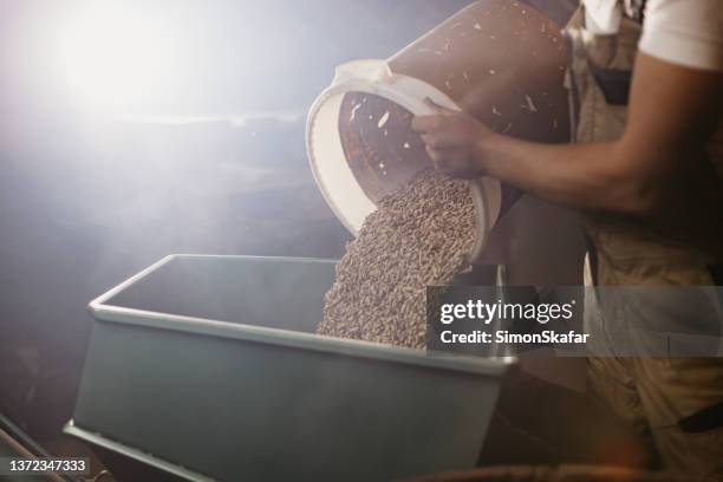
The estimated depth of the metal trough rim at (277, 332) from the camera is 126 cm.
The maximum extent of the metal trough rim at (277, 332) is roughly 54 cm.
